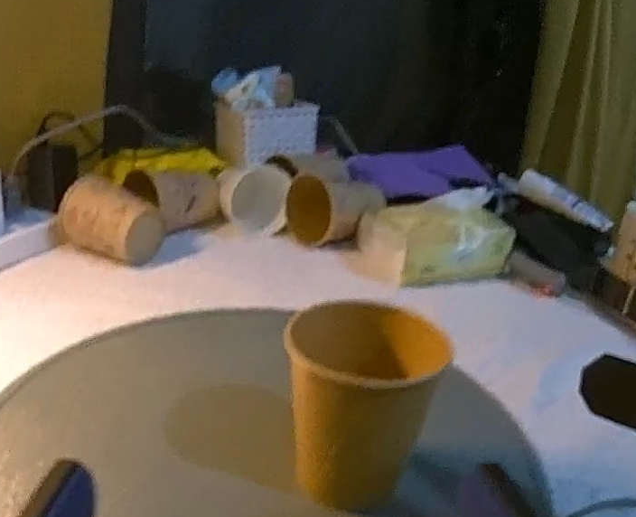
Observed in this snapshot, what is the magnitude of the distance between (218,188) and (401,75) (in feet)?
2.690

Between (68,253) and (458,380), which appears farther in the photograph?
(68,253)

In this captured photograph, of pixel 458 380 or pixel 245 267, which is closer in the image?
pixel 458 380

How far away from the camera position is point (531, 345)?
0.407 meters

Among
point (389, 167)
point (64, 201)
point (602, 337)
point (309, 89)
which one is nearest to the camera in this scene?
point (602, 337)

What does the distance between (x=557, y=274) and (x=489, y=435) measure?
23.4 cm

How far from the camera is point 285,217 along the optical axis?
0.566 m

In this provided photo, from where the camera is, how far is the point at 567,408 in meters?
0.335

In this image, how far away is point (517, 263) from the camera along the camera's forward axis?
0.502m

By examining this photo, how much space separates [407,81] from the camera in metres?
1.283

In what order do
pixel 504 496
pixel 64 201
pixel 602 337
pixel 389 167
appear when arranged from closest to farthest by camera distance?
pixel 504 496 < pixel 602 337 < pixel 64 201 < pixel 389 167

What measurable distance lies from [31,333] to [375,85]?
96.6 cm

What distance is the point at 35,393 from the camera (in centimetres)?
29.3

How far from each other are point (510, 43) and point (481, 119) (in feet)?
0.624

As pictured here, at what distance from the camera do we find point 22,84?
1.584ft

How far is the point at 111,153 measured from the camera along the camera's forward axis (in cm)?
61.6

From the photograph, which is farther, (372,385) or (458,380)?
(458,380)

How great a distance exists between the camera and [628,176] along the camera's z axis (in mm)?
1101

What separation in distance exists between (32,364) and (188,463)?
0.470 feet

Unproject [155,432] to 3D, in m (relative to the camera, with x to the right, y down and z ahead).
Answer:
(-0.086, 0.092, 0.277)

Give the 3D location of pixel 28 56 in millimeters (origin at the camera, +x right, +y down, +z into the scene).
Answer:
(-281, -211, 475)

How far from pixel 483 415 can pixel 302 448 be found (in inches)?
5.41

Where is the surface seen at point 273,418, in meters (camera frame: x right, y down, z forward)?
(-0.024, 0.089, 0.299)
